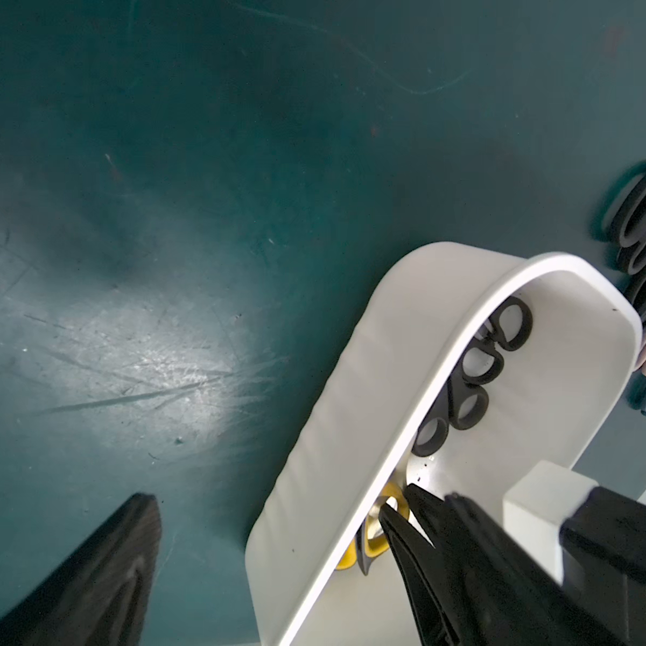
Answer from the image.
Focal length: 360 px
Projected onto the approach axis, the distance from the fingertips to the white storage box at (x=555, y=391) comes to 0.118 meters.
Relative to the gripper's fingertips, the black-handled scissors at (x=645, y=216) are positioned 0.244 meters right, 0.030 meters up and 0.194 meters forward.
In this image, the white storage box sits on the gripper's right.
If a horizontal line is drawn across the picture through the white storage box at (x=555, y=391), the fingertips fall below it.
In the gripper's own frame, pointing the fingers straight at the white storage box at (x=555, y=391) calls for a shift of 0.158 meters right and 0.054 meters down.
